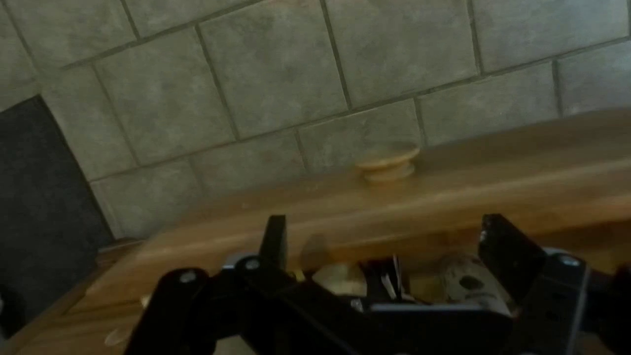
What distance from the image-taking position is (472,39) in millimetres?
811

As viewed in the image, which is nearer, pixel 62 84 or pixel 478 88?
pixel 478 88

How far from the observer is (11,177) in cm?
108.4

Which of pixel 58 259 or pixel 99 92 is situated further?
pixel 58 259

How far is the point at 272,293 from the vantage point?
0.318 feet

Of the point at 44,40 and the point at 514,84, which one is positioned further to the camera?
the point at 44,40

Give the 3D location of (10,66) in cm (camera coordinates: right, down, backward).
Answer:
(-82.2, -30.3, -97.2)

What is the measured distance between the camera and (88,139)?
1.012 metres

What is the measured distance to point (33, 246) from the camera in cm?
116.1

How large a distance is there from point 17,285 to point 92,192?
0.504 metres

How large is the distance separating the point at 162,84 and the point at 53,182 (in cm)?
48.0

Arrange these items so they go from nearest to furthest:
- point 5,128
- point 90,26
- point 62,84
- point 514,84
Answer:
1. point 514,84
2. point 90,26
3. point 62,84
4. point 5,128

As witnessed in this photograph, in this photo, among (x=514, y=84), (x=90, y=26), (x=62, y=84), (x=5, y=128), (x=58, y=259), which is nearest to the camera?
(x=514, y=84)

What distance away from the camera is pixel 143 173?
3.362ft

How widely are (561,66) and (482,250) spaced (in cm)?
85.0

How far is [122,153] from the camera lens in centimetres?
101.2

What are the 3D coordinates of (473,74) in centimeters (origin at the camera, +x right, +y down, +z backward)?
(36.0, -24.2, -83.5)

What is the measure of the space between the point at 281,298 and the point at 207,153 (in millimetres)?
939

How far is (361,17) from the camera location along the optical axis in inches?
32.45

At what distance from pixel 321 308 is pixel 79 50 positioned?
110.6cm

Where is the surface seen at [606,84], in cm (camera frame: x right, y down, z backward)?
(64.4, -21.3, -80.7)

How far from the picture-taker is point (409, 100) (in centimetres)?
87.0

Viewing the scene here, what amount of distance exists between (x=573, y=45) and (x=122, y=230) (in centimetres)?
126.8
